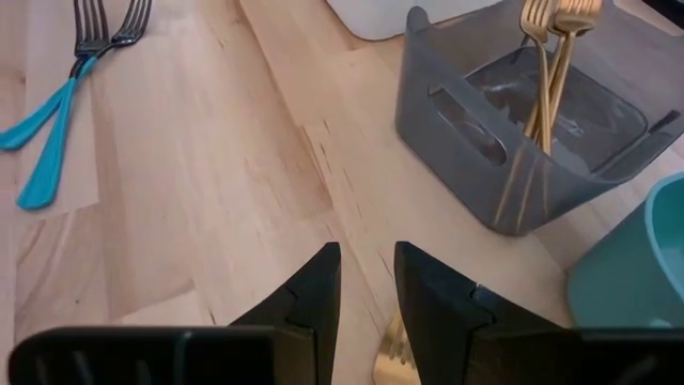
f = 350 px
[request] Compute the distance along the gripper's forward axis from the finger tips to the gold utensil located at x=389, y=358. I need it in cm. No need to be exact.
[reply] Looks like 4 centimetres.
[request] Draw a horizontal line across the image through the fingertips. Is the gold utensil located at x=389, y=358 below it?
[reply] Yes.
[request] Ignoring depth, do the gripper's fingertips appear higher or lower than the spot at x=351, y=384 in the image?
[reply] In the image, the gripper's fingertips appear higher than the spot at x=351, y=384.
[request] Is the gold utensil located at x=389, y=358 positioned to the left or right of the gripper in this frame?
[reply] Easy: right.
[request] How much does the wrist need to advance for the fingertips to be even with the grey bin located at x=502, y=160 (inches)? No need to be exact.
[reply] Roughly 4 inches.
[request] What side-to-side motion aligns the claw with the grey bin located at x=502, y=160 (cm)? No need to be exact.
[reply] It comes to 8 centimetres to the right.
